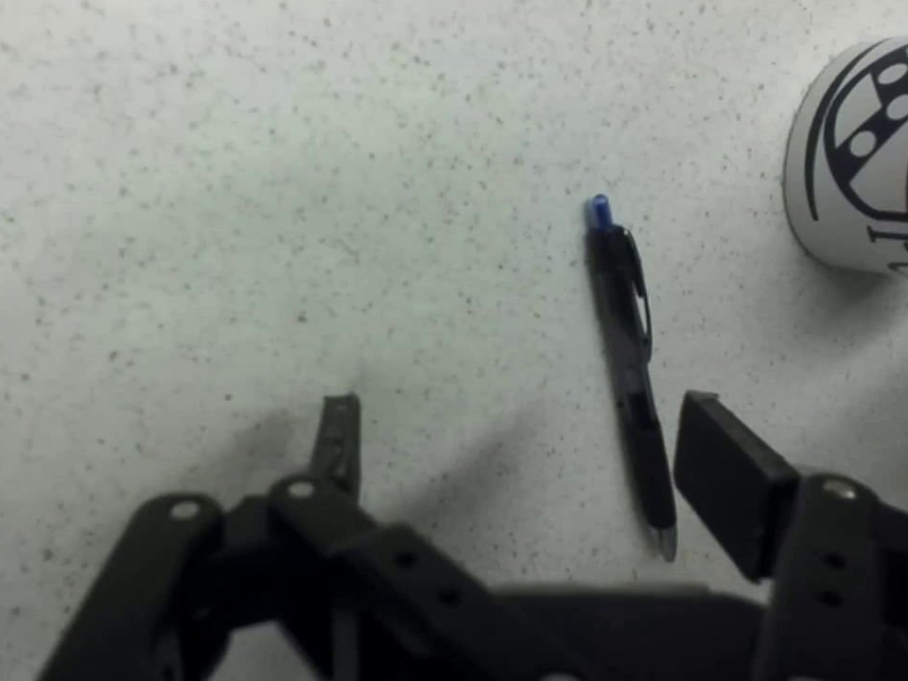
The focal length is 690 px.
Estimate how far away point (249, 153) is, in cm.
17.0
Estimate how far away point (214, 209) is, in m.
0.170
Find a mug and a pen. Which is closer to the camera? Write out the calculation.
Mug: pixel (874, 170), depth ≈ 20.9 cm
Pen: pixel (628, 378), depth ≈ 23.1 cm
Compare the depths: 20.9 < 23.1
Closer: mug
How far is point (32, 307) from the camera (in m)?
0.159
